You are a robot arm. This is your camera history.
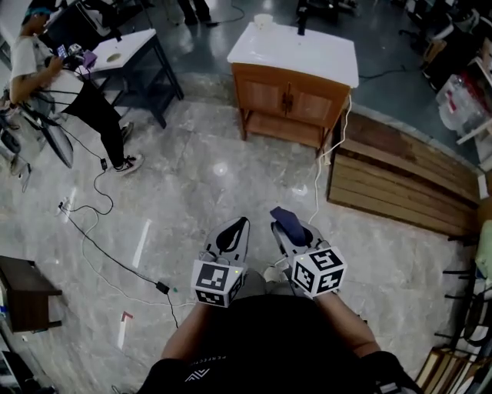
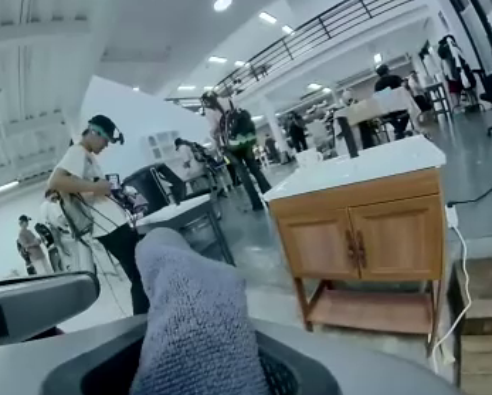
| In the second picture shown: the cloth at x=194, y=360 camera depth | 0.05m |
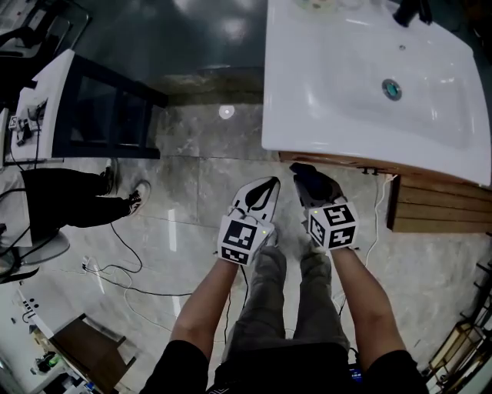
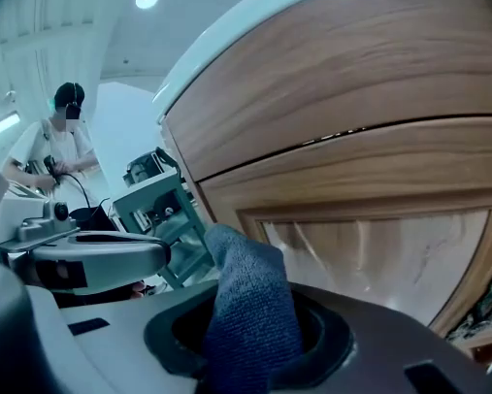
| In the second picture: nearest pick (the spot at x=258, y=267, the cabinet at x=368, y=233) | the cabinet at x=368, y=233 |
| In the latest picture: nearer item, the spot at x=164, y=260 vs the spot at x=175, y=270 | the spot at x=164, y=260 |
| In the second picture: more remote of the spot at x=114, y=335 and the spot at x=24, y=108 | the spot at x=24, y=108 |
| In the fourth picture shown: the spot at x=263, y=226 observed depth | 0.12m |
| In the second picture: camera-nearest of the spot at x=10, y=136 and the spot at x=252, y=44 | the spot at x=10, y=136 |
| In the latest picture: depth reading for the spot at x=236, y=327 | 0.05m |
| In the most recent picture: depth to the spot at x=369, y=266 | 0.08m |
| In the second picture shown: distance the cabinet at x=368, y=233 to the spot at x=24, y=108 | 3.84m |
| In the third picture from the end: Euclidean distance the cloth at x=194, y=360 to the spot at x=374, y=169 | 0.73m |
